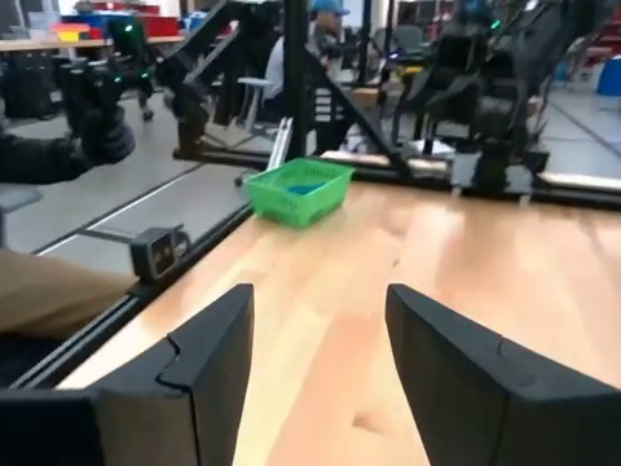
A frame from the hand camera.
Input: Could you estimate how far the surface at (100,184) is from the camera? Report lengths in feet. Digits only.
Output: 10.3
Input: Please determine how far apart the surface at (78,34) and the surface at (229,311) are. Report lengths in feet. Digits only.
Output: 14.0
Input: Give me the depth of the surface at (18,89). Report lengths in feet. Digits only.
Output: 11.1
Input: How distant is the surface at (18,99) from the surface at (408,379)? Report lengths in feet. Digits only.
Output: 14.2
